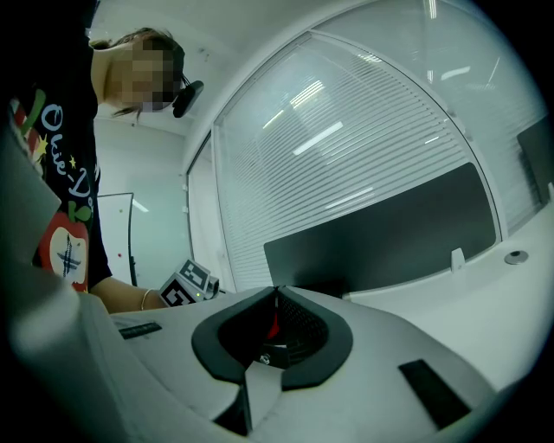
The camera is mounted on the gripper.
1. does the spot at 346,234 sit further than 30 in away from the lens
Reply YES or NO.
NO.
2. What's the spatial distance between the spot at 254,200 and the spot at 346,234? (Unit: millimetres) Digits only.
473
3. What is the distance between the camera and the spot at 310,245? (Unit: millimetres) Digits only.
431
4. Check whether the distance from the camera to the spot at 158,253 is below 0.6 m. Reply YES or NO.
NO.
